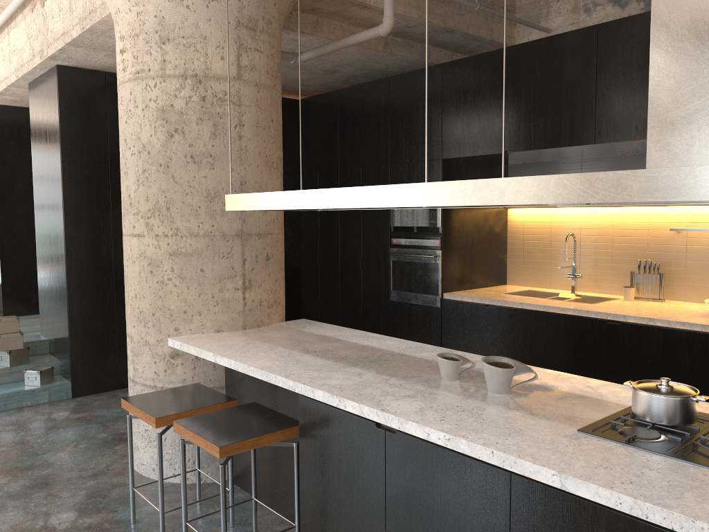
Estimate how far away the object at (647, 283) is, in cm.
509.9
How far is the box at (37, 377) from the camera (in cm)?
563.8
